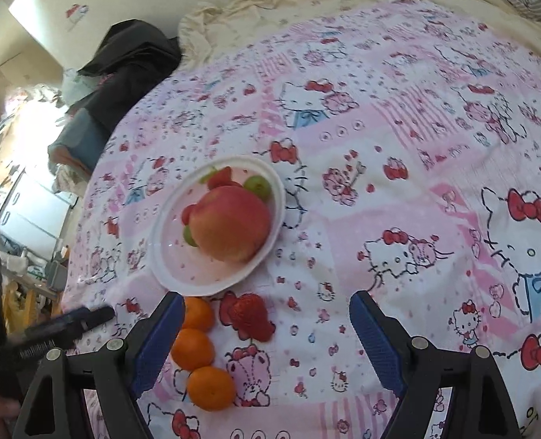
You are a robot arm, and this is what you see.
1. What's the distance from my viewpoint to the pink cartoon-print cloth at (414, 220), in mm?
196 millimetres
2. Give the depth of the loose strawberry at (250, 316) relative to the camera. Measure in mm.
202 millimetres
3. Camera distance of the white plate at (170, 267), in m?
0.293 metres
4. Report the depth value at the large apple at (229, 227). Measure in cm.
22.8 centimetres
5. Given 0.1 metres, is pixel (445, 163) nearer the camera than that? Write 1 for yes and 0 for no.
0
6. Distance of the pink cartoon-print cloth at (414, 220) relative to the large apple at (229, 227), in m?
0.174 metres
